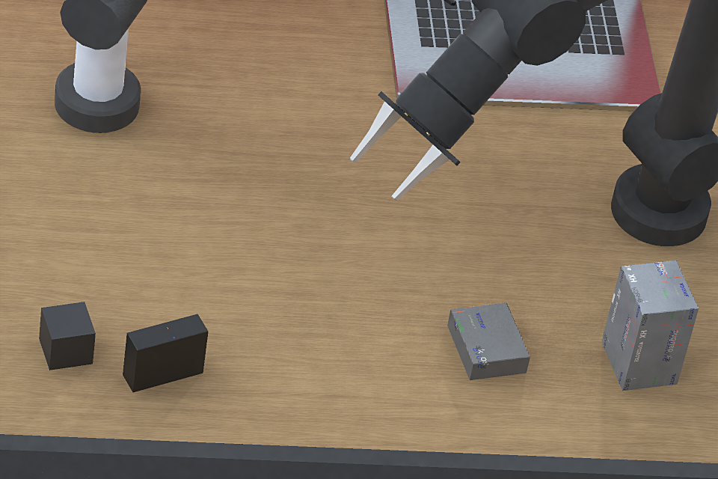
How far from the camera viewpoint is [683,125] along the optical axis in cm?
367.7

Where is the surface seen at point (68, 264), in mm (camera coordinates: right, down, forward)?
(-336, 29, 3638)

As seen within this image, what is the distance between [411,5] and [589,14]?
0.233m

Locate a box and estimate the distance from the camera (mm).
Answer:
[488,341], 3592 mm

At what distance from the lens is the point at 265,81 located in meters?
3.906

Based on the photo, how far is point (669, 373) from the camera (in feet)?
11.815

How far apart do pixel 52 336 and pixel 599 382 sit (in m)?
0.630

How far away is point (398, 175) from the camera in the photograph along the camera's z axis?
3.814 metres

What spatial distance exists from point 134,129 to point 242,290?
0.292m

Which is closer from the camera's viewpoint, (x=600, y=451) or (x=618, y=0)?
(x=600, y=451)

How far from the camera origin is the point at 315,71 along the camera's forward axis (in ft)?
12.901

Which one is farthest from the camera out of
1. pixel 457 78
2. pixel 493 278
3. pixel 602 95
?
pixel 602 95

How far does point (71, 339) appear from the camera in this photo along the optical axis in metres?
3.491

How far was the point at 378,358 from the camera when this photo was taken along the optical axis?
3591 millimetres

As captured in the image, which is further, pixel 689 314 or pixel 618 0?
pixel 618 0

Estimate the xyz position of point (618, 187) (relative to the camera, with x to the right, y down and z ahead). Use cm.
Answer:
(31.4, -6.3, 379.5)

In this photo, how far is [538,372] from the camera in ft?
11.831

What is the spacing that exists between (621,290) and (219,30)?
0.695 metres
